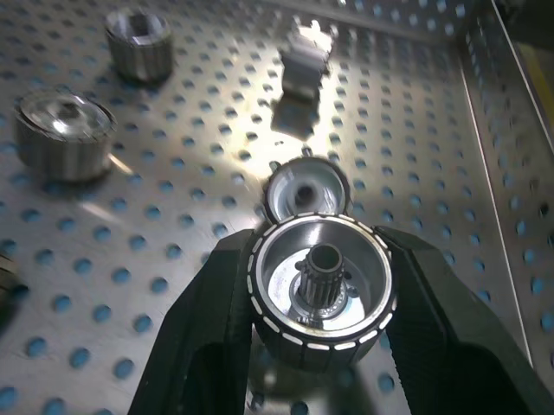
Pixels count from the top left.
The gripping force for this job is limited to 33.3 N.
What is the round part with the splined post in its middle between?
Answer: Two dark gripper fingers
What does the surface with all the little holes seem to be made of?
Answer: It seems to be made of shiny metal, probably steel.
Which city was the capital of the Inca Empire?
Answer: Cusco
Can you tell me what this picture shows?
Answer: Dark gripper fingers are around a round metal part with a splined post in its middle, above a perforated metal tray holding several other shiny metal parts.
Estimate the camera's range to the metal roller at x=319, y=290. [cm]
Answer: By my estimate, the metal roller at x=319, y=290 is 8.3 centimeters from the camera.
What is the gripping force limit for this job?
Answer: The gripping force limit is 33.3 N.
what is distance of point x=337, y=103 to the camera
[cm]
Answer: Point x=337, y=103 appears at a camera distance of 21.2 centimeters.
